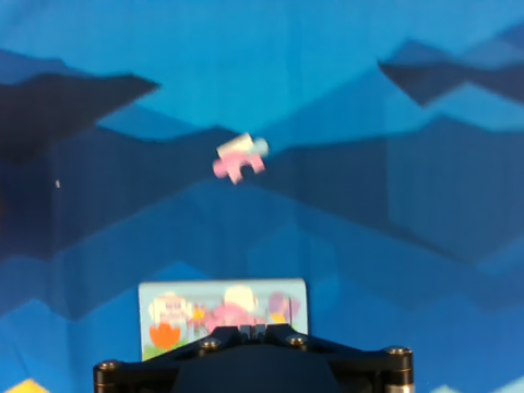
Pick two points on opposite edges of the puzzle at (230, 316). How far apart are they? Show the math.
Actual span ≈ 15.0 cm
Edge pixels: (140, 321), (305, 313)
Span in pixels = √((305 − 140)² + (321 − 313)²) = 165 px
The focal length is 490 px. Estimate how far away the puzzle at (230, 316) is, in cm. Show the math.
Distance = focal length × actual span / span in pixels = 490 × 15.0 / 165 = 44.5 cm
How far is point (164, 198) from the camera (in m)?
0.436
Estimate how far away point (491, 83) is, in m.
0.413
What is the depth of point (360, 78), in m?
0.417
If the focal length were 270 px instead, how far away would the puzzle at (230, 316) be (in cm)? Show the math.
Distance = focal length × actual span / span in pixels = 270 × 15.0 / 165 = 24.5 cm
